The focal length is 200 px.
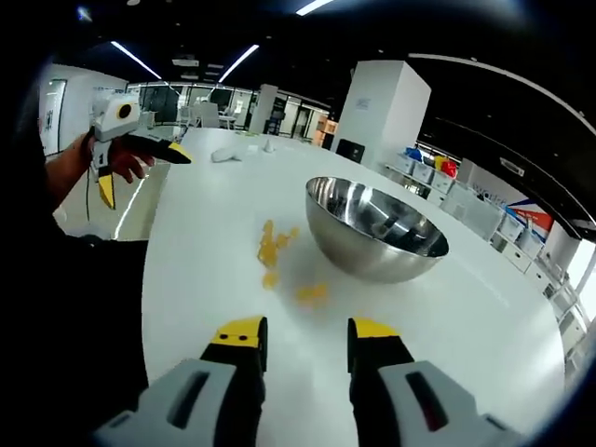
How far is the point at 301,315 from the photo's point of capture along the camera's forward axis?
0.580 ft

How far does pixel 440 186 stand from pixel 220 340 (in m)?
2.632

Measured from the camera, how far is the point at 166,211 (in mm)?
255

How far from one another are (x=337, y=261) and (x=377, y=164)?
3015 mm

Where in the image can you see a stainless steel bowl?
(376, 228)

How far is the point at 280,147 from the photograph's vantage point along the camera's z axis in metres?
1.074

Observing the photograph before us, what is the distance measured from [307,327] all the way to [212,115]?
95.35 inches

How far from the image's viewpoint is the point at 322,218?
7.50 inches

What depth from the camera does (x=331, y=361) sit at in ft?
0.451

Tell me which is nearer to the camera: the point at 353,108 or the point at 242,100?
the point at 353,108

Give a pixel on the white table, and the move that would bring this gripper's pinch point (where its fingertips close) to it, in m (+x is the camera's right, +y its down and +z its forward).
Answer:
[213, 214], offset (-0.160, -0.071, 0.161)

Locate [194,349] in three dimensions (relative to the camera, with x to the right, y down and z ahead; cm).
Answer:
(-8.9, 9.8, 11.2)

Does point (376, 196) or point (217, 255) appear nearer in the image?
point (217, 255)

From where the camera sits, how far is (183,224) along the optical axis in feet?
0.798

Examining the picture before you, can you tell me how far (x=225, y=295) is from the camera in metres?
0.171

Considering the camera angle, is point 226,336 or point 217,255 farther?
point 217,255

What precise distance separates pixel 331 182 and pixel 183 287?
0.240m

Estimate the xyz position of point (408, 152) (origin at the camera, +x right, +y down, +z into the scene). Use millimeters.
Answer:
(1483, -1060, 2473)

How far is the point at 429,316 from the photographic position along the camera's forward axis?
20.8 centimetres
